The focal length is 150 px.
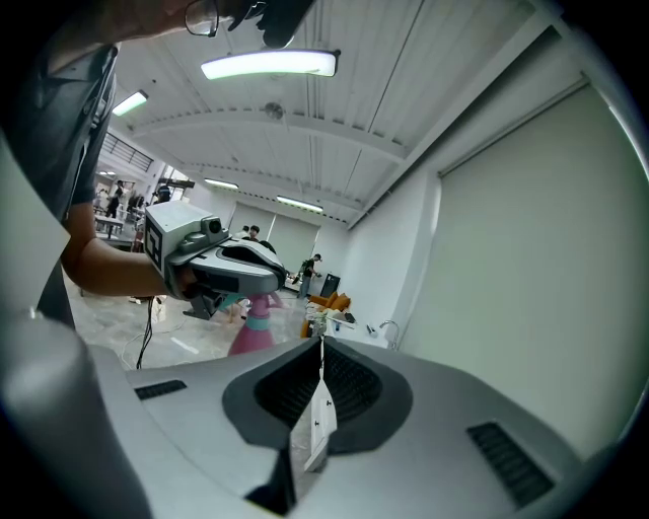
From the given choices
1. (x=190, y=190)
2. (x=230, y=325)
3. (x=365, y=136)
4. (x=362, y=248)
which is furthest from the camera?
(x=190, y=190)

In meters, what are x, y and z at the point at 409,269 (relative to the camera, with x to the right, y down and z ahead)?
(0.718, 0.078, 1.216)

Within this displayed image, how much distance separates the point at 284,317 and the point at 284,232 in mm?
2754

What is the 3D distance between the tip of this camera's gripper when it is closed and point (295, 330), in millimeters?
2504

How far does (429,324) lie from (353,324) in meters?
0.690

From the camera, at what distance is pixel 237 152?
229.6 centimetres

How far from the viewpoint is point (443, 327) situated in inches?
32.79

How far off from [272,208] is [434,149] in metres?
4.422

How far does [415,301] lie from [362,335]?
549mm

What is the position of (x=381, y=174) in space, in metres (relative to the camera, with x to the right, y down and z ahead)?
(0.842, -1.275, 2.041)

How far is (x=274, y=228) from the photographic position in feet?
15.121

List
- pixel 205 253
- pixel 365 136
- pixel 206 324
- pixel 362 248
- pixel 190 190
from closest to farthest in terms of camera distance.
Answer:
1. pixel 205 253
2. pixel 365 136
3. pixel 206 324
4. pixel 362 248
5. pixel 190 190

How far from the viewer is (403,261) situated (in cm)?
132.9

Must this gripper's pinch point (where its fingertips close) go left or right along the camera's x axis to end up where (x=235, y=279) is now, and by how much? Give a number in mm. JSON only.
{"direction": "left", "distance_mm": 88}

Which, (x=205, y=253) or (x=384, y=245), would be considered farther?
(x=384, y=245)

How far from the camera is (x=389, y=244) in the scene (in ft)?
5.700

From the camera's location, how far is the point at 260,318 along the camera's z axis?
184mm

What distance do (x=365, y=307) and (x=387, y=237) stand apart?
928 millimetres

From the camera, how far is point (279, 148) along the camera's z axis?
2038mm

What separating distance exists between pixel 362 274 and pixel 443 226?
1.463 meters

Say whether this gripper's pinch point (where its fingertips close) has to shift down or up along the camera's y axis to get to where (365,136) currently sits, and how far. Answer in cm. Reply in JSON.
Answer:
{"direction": "up", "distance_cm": 138.5}

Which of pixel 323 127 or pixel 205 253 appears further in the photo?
pixel 323 127

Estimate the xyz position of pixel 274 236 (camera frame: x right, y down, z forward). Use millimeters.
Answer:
(-1595, -730, 4614)

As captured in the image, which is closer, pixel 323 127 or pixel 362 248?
pixel 323 127

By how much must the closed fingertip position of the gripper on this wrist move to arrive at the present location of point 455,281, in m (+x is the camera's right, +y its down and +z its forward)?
(0.898, 0.092, 0.750)

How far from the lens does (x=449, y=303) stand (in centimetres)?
85.5

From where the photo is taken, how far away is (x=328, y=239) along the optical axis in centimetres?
455.7
